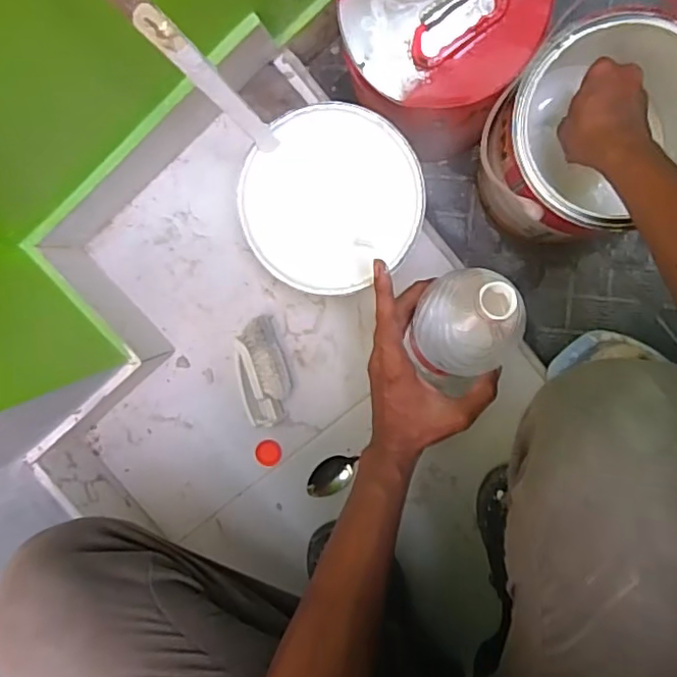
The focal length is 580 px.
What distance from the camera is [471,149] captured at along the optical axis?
2.307ft

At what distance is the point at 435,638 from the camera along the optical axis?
2.269ft

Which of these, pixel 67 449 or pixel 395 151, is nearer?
pixel 395 151

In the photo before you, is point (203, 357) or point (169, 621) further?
point (203, 357)

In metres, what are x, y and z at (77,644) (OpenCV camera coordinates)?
(-0.171, 0.201, 0.380)

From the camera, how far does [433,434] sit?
1.662ft

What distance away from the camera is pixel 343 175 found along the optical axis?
519mm

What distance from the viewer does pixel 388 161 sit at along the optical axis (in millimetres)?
508

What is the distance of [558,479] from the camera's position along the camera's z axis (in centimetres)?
29.6

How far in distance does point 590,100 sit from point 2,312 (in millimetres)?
548

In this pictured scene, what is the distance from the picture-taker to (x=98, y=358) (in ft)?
1.912

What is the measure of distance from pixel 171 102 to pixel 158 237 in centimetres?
15.9

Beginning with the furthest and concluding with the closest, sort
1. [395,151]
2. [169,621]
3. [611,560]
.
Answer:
1. [395,151]
2. [169,621]
3. [611,560]

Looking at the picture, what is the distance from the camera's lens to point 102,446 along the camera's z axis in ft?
2.369

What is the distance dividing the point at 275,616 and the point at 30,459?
33.6 cm

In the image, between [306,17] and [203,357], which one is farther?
[203,357]

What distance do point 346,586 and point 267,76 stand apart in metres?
0.522

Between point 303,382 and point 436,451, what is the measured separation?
0.577 feet

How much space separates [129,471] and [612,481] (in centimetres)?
60.0

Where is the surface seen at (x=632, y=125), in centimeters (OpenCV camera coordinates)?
(23.3, -16.9, 46.1)

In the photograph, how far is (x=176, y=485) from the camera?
711 mm

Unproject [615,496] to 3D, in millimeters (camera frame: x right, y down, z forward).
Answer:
(133, 76, 280)

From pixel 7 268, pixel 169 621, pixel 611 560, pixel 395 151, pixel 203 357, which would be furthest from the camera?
pixel 203 357
